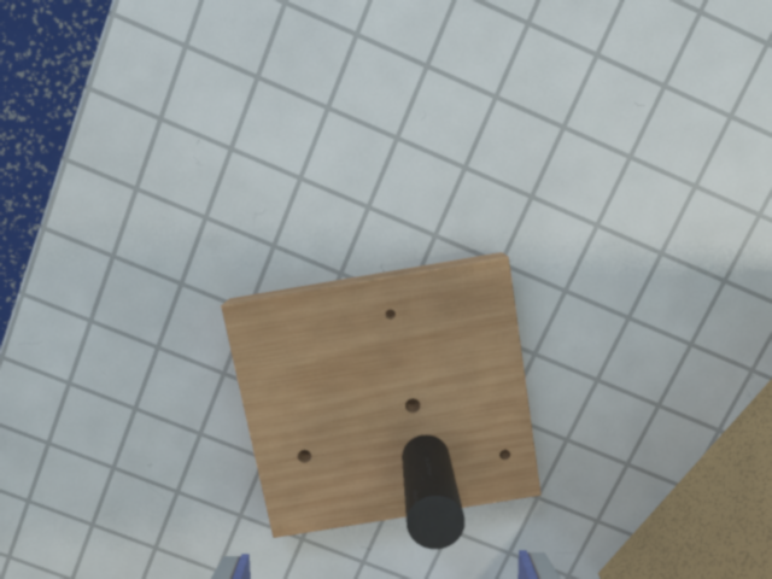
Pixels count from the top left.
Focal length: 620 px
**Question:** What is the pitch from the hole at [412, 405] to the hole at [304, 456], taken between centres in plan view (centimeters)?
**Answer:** 5.6

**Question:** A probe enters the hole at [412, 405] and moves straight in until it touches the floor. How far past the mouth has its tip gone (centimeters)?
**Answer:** 1.1

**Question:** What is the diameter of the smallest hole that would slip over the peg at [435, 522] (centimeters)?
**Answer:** 2.2

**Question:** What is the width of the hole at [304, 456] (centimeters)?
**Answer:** 0.7

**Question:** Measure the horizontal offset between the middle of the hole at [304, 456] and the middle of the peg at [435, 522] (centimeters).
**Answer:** 5.6

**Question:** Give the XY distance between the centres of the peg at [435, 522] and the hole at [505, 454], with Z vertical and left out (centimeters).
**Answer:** 3.7

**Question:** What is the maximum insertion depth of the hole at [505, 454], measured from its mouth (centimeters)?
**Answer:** 0.8

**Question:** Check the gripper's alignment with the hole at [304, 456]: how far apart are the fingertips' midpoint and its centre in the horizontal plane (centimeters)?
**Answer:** 4.2

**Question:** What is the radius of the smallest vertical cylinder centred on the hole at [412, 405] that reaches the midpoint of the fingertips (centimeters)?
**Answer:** 1.4

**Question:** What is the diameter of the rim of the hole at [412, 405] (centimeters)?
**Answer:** 0.7

